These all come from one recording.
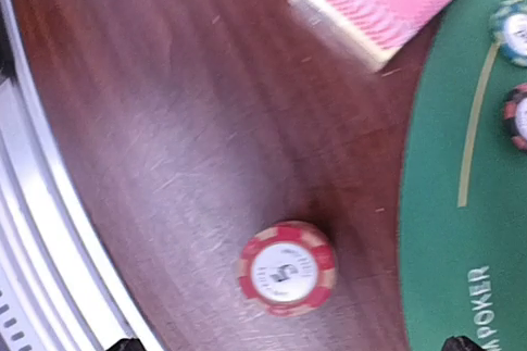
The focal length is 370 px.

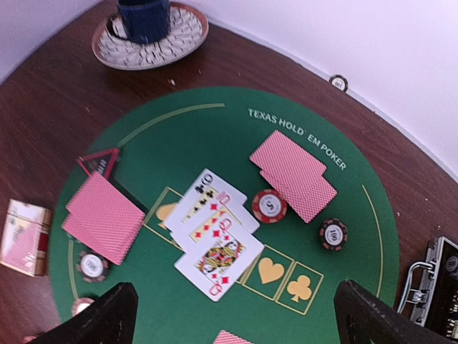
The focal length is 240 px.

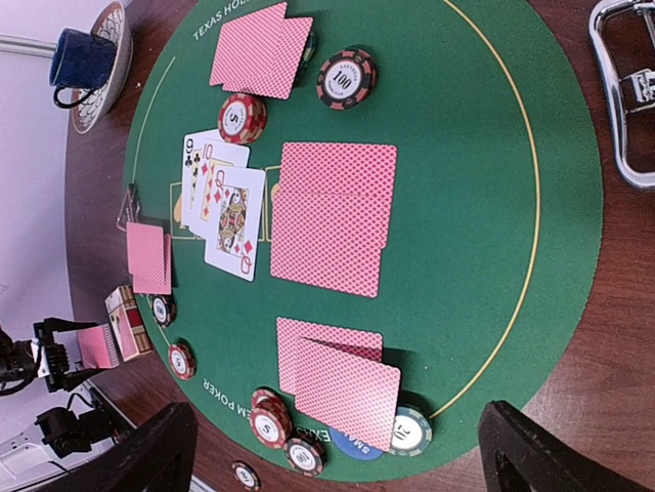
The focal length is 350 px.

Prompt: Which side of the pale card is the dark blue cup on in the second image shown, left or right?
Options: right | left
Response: left

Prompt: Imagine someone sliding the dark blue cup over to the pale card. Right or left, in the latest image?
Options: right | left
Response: right

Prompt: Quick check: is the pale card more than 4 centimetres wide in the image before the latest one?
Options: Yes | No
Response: Yes

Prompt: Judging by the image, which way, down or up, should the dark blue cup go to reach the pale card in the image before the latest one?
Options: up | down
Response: down

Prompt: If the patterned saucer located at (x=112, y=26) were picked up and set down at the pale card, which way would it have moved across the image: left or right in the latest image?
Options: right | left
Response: right

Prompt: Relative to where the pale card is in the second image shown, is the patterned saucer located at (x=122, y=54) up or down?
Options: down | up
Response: up

